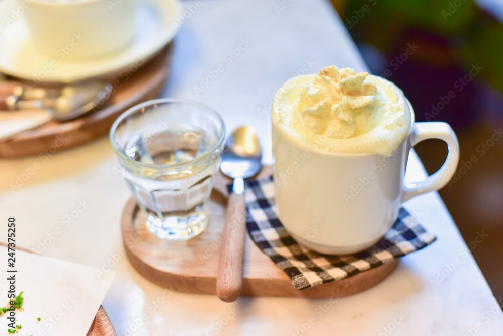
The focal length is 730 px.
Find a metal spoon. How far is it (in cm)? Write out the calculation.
Position in the image: (235, 216)
Opposite edges: (227, 301), (244, 127)
Apparent size = √((244 - 227)² + (301 - 127)²) = 175 px
Physical size ≈ 12.6 cm
Distance = focal length · physical size / apparent size = 730 · 12.6 / 175 = 52.6 cm
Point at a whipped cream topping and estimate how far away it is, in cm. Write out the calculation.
Position in the image: (343, 112)
Opposite edges: (272, 104), (411, 119)
Apparent size = √((411 - 272)² + (119 - 104)²) = 140 px
Physical size ≈ 8.7 cm
Distance = focal length · physical size / apparent size = 730 · 8.7 / 140 = 45.4 cm
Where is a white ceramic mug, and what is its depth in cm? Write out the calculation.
Position in the image: (350, 189)
Opposite edges: (276, 211), (457, 159)
Apparent size = √((457 - 276)² + (211 - 159)²) = 188 px
Physical size ≈ 12.1 cm
Distance = focal length · physical size / apparent size = 730 · 12.1 / 188 = 47.0 cm
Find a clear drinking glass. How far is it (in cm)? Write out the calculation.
Position in the image: (170, 163)
Opposite edges: (162, 98), (180, 239)
Apparent size = √((180 - 162)² + (239 - 98)²) = 142 px
Physical size ≈ 10.5 cm
Distance = focal length · physical size / apparent size = 730 · 10.5 / 142 = 54.0 cm
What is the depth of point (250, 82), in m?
0.706
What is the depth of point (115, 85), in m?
0.663
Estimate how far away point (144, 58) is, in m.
0.667
